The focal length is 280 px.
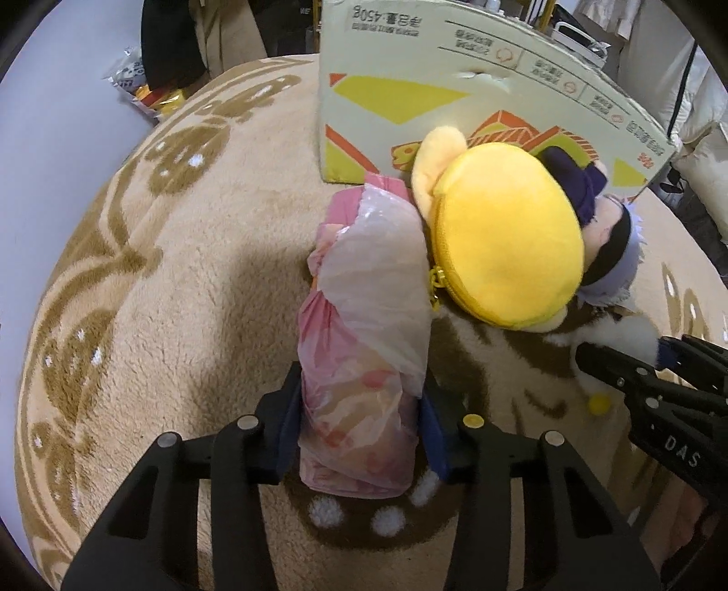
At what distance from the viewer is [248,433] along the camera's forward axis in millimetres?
71

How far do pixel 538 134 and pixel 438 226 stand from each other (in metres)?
0.085

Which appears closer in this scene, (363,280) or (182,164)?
(363,280)

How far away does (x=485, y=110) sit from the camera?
0.330 ft

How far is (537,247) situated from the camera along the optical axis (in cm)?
10.0

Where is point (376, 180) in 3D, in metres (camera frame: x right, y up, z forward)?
(0.007, 0.053, 0.120)

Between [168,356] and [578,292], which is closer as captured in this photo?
[168,356]

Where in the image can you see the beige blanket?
(191, 273)

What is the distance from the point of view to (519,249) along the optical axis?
10.1 centimetres

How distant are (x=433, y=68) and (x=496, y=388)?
0.152 metres

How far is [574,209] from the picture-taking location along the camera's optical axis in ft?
0.373

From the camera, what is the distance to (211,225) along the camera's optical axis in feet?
0.484

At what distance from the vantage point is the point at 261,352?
0.402 feet

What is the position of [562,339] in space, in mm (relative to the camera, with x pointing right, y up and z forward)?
(124, -26, 138)

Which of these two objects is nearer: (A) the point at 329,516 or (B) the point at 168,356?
(A) the point at 329,516

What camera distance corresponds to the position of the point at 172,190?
0.163 m

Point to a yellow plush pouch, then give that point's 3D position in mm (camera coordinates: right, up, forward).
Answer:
(505,237), at (59, 24, 101)

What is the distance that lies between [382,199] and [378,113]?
4.3 cm

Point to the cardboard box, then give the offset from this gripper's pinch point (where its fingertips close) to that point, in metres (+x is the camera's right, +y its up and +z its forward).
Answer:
(455,100), offset (0.043, 0.123, -0.032)

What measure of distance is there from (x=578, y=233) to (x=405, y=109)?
0.100 m
